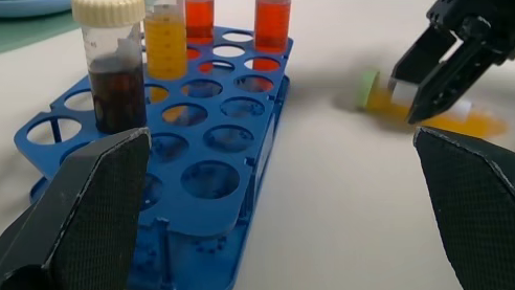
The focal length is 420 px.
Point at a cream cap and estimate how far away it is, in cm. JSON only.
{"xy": [103, 5], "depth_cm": 19.2}
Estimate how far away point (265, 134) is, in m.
0.247
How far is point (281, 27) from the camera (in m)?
0.339
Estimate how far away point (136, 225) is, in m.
0.093
